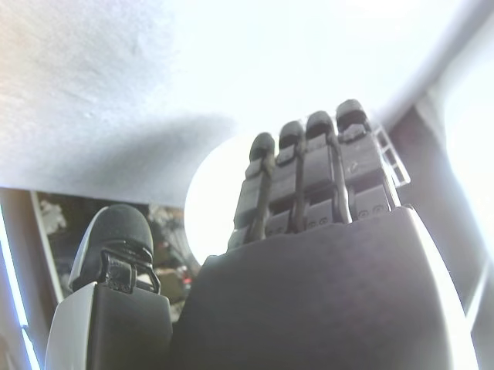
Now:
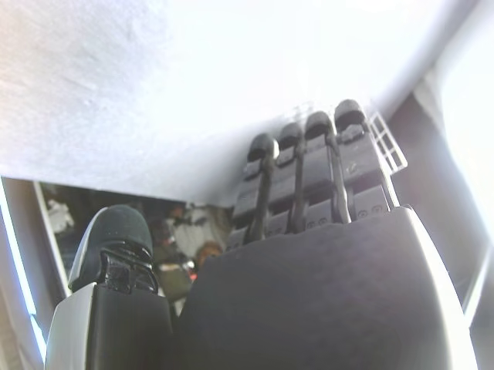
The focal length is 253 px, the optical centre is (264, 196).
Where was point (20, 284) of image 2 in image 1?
[12, 291]
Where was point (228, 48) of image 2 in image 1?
[234, 63]
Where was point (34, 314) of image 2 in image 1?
[25, 325]
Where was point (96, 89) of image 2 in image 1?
[97, 101]
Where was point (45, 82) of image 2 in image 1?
[45, 95]
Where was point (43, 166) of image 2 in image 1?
[40, 177]
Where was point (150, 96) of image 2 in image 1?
[153, 109]
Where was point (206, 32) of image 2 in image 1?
[213, 47]
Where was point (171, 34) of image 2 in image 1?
[177, 49]
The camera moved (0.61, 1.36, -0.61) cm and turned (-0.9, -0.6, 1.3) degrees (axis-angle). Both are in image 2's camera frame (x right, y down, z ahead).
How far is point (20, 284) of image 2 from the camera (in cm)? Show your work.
In image 1: (12, 291)
Lens distortion: too large to triangulate
Depth by eye ≈ 47.5 cm
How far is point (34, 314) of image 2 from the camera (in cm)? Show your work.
In image 1: (25, 325)
Lens distortion: too large to triangulate
Depth by eye ≈ 46.8 cm
